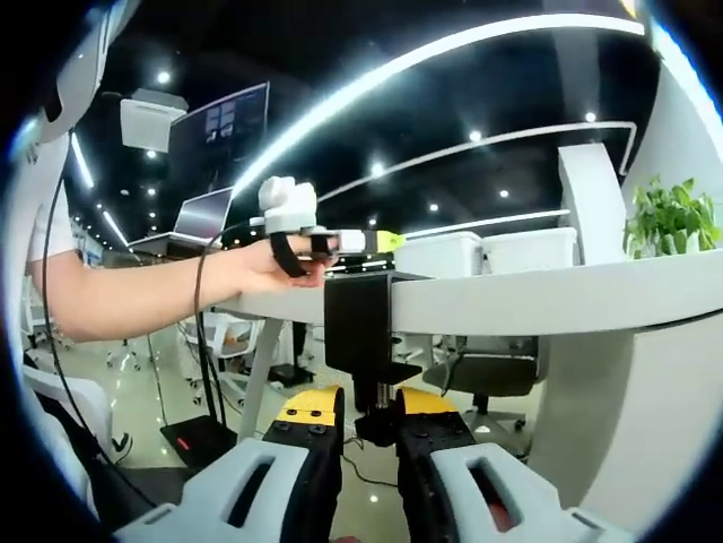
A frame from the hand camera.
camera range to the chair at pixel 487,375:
0.84 meters
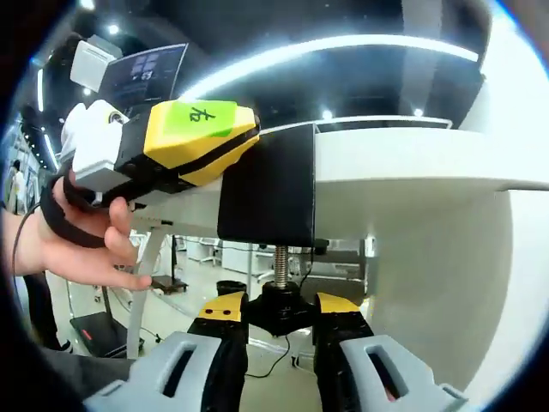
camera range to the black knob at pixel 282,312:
0.09 meters
